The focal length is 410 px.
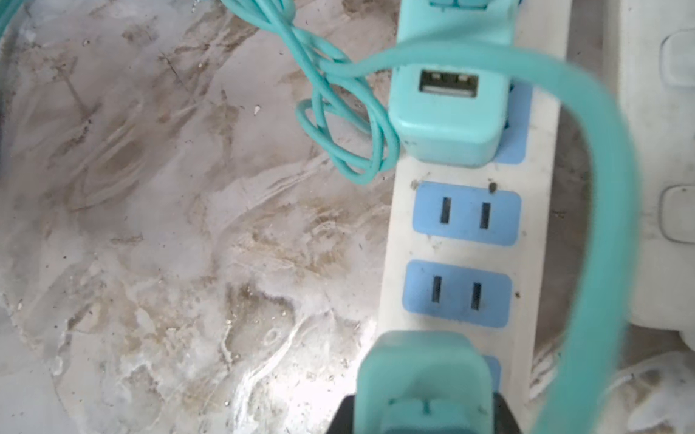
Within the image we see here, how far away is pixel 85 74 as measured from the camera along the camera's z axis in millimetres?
225

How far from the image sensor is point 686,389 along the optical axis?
0.125 meters

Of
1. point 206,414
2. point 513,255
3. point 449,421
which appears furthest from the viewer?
point 206,414

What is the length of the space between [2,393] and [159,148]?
0.140 meters

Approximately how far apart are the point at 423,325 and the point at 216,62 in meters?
0.144

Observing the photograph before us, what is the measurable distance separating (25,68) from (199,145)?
113mm

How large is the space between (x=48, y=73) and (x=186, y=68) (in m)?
0.082

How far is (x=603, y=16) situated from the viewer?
0.422ft

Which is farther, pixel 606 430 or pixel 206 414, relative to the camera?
pixel 206 414

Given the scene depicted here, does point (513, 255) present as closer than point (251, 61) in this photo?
Yes

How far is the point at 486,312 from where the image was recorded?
0.123 metres

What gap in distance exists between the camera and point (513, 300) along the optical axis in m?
0.120

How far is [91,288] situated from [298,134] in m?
0.124

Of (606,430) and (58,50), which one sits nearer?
(606,430)

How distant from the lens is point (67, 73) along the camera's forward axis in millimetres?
229

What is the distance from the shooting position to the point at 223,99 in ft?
0.639

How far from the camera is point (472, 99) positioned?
0.268 ft

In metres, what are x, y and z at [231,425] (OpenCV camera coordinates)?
(-0.047, 0.082, 0.193)

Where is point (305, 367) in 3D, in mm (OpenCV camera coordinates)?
(-15, 57, 179)

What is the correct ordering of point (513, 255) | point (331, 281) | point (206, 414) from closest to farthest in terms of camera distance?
1. point (513, 255)
2. point (331, 281)
3. point (206, 414)

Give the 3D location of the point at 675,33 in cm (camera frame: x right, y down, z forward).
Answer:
(9.4, -4.9, 9.9)

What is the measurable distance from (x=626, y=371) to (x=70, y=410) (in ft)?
0.804

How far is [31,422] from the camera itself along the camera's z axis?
235 millimetres
